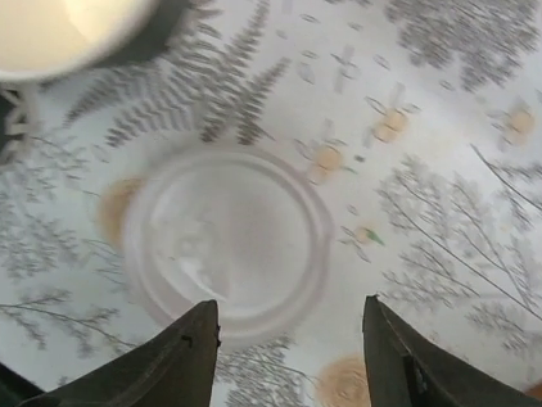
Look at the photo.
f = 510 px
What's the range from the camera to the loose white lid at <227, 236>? 234 mm
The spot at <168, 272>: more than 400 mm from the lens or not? no
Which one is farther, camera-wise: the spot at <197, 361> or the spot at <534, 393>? the spot at <534, 393>
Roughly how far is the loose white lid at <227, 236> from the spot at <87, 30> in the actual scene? 111 mm
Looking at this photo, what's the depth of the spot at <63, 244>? 260 mm
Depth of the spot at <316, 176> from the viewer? 249 mm
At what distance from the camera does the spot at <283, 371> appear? 269 mm
